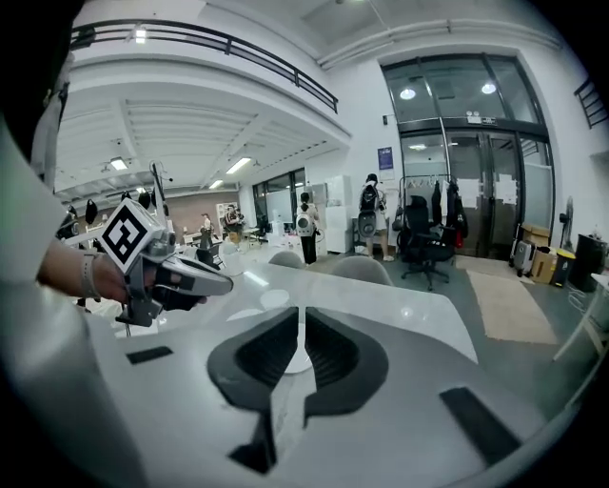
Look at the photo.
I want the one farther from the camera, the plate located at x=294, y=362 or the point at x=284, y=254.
point at x=284, y=254

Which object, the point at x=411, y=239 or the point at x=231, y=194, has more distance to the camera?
point at x=231, y=194

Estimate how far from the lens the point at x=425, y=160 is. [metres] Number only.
2.1

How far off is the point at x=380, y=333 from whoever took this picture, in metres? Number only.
0.3

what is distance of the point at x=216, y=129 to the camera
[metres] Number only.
1.9

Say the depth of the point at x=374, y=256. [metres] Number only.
2.6

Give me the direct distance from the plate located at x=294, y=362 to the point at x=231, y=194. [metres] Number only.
6.0

